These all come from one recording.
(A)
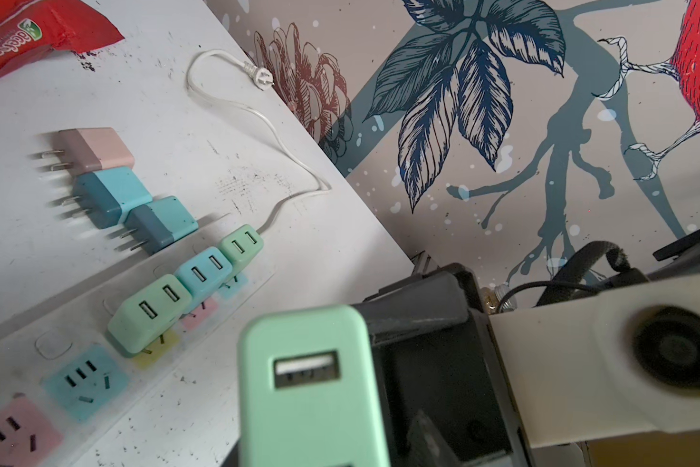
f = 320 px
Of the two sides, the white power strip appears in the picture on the left.
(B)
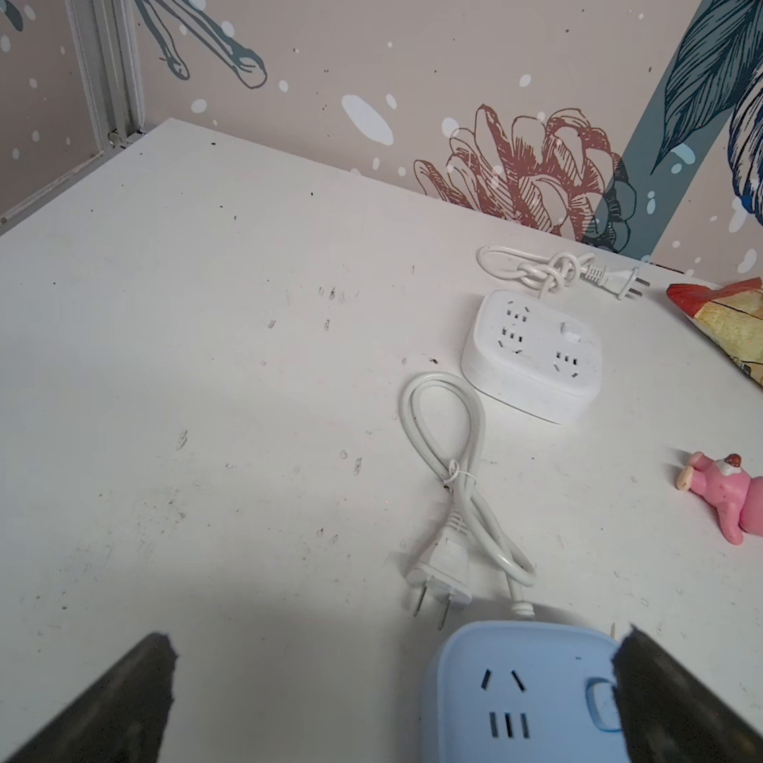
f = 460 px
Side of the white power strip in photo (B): right.
